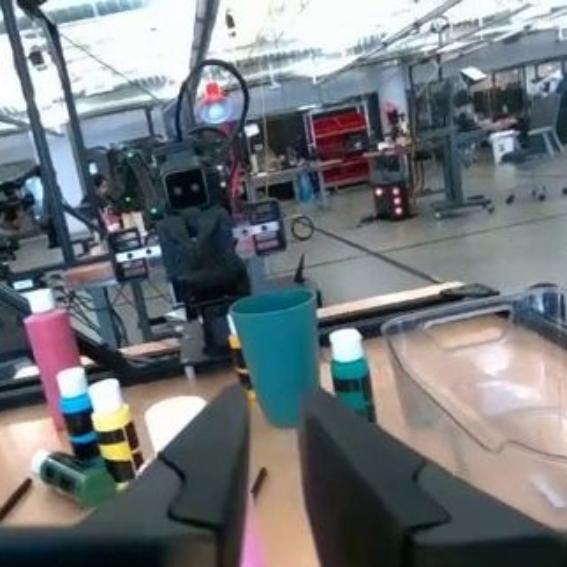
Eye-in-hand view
Measured from the fingertips, the white cap at (346, 340) is 397 mm away.
